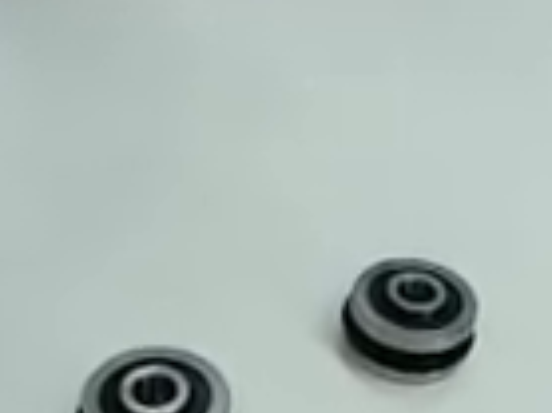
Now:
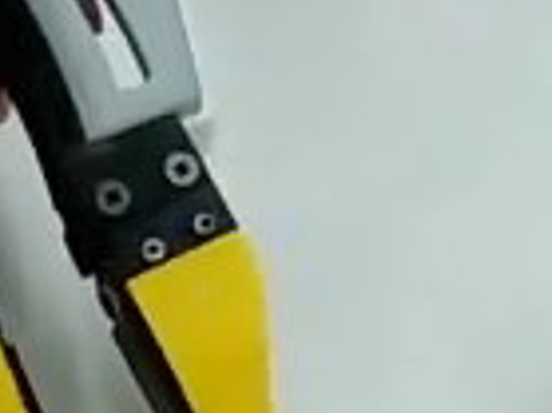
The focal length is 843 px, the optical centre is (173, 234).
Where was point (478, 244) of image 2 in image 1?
[270, 205]
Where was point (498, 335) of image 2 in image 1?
[292, 259]
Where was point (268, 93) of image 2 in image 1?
[101, 108]
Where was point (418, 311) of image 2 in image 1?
[239, 249]
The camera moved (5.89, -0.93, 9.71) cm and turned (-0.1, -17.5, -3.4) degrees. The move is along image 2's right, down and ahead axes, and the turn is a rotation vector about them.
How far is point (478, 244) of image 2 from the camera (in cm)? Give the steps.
Match in image 1: (270, 205)
Lens distortion: too large to triangulate
Estimated depth: about 21.3 cm
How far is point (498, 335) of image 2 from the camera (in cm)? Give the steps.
Match in image 1: (292, 259)
Lens distortion: too large to triangulate
Estimated depth: about 18.4 cm
